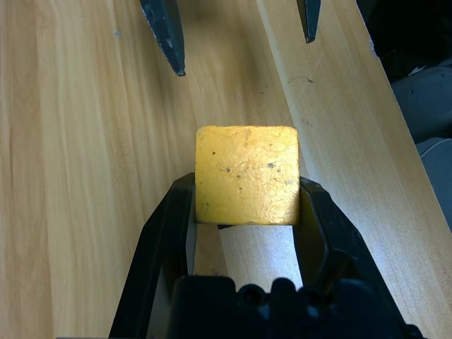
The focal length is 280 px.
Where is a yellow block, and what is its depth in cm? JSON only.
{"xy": [247, 176], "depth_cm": 10.8}
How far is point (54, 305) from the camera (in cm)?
21.7
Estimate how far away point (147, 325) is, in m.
0.060
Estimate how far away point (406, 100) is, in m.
0.388
